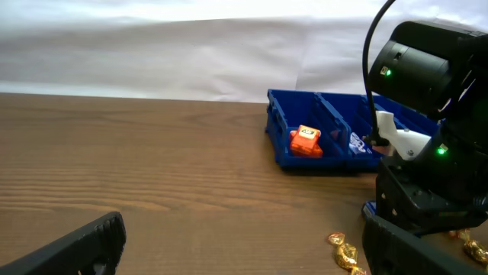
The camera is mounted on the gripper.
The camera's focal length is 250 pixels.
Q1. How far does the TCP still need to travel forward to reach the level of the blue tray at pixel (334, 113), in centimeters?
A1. 32.4 centimeters

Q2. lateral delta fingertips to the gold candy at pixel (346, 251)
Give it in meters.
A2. 0.112 meters to the right

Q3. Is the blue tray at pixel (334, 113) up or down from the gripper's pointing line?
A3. Down

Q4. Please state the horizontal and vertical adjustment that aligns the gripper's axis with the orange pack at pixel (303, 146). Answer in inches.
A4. 3.4 inches to the right, then 4.5 inches down

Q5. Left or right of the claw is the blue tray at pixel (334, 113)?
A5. Right

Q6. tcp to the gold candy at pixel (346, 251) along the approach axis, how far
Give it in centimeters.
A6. 12.5 centimeters

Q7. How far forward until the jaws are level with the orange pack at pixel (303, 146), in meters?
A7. 0.283 meters

